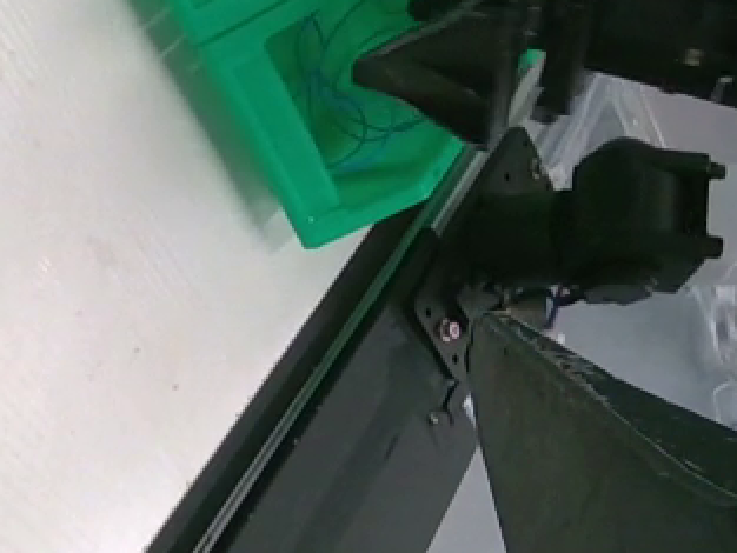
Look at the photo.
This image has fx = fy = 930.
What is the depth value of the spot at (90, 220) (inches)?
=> Roughly 15.9 in
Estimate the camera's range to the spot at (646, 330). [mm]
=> Roughly 851 mm
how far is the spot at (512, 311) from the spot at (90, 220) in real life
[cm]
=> Roughly 34.4 cm
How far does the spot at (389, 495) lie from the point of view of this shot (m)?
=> Roughly 0.553 m
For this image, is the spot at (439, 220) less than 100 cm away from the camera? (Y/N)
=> Y
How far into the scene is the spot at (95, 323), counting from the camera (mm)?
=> Roughly 403 mm
